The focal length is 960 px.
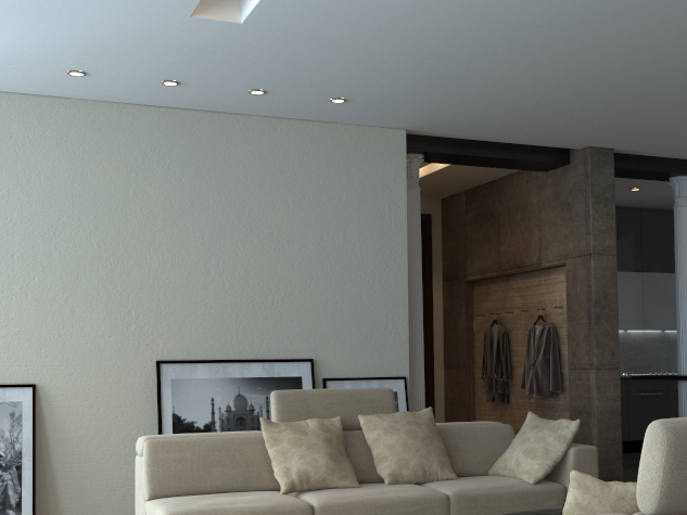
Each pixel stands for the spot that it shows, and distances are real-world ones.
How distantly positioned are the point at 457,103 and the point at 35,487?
3.98 metres

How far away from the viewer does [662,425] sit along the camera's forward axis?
247 cm

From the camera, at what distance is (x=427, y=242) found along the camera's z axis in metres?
11.1

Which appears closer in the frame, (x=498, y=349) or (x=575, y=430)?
(x=575, y=430)

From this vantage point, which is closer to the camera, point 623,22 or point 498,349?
point 623,22

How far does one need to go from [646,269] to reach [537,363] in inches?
137

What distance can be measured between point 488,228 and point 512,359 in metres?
1.42

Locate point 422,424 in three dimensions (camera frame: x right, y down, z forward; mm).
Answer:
(482, 1017, 5802)

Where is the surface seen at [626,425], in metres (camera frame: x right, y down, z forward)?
(3.31, 1.97, 11.04)

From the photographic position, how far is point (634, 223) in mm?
11873

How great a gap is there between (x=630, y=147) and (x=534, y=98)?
2.02 m

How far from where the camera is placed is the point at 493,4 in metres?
5.15

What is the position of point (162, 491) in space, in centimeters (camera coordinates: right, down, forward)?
(-98, 127, 522)

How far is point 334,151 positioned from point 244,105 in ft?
2.80

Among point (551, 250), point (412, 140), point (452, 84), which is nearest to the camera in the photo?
point (452, 84)

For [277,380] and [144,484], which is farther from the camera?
[277,380]

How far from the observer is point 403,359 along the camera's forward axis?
7649 mm

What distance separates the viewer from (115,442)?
6.80 metres

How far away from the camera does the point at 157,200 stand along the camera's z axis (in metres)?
7.10

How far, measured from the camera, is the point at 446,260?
1104 centimetres

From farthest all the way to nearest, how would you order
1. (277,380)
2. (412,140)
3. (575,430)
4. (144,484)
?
(412,140), (277,380), (575,430), (144,484)

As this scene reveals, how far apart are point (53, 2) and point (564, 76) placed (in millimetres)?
3245

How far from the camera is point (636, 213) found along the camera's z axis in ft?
39.1
